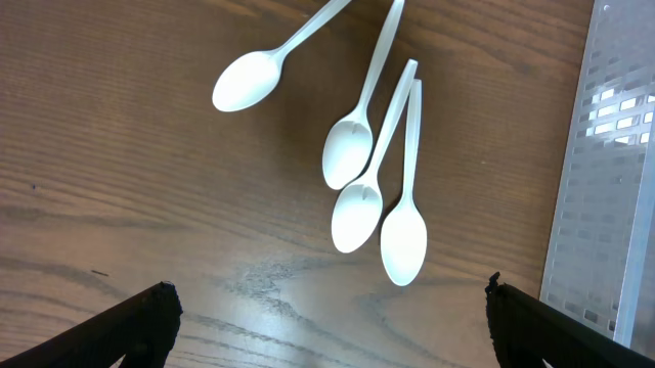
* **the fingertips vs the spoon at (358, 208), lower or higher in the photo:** lower
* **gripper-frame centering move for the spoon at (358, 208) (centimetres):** 2.4 to the right; 6.4 down
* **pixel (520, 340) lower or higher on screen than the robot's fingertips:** lower
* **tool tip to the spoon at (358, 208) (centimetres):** 17.8
